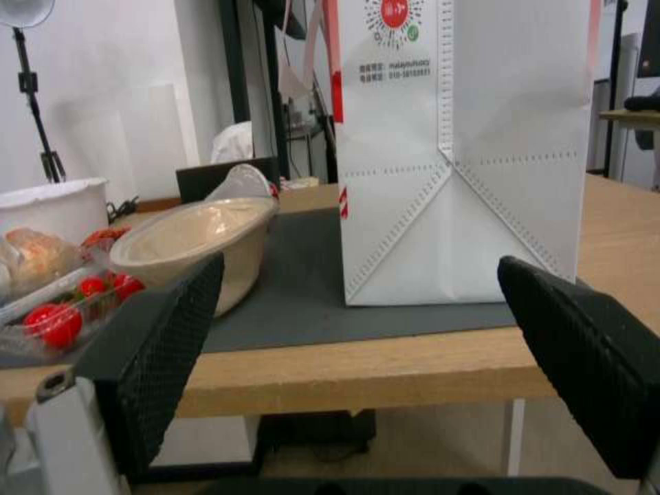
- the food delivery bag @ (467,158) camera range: 10 in
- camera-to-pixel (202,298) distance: 4 in
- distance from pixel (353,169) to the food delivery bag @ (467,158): 4 in
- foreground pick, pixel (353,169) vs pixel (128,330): Pixel (128,330)
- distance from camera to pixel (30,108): 33 in
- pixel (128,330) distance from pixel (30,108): 43 in
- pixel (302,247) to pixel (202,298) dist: 14 in
